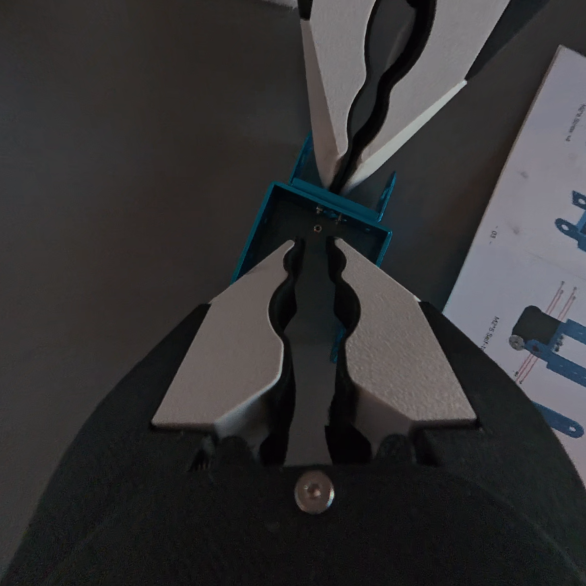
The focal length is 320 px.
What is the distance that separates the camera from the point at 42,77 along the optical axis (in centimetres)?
15.9

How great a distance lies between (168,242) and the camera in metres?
0.162

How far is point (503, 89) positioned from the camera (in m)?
0.145

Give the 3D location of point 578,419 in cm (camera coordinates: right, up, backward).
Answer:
(13.4, -5.8, -14.4)

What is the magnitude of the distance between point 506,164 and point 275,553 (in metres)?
0.179

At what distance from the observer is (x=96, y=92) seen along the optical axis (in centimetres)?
15.8

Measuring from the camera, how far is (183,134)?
0.157m

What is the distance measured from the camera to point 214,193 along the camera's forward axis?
158 millimetres

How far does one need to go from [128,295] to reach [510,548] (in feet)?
0.544

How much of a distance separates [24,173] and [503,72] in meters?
0.242

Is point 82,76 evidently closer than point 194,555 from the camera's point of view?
No

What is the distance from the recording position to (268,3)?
14.9 centimetres

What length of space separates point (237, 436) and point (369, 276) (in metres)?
0.063

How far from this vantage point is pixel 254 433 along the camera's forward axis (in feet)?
0.245

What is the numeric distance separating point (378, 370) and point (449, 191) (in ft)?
0.389

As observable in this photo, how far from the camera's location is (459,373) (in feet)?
0.237

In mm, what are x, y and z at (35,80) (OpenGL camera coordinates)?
(-123, 104, -159)

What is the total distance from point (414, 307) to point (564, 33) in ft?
0.582

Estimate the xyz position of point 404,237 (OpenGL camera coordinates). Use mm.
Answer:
(56, 29, -154)

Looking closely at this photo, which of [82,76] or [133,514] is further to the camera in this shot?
[82,76]
